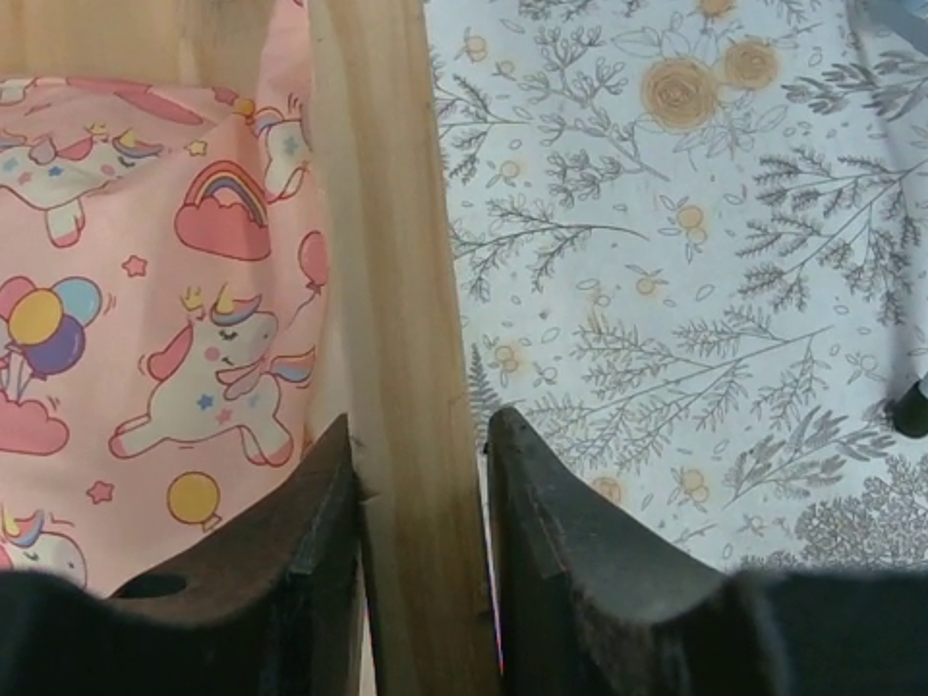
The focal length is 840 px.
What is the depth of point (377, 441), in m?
0.115
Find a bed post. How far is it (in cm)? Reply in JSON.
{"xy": [372, 99], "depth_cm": 11.8}
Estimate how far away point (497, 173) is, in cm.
42.5
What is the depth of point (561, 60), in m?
0.432
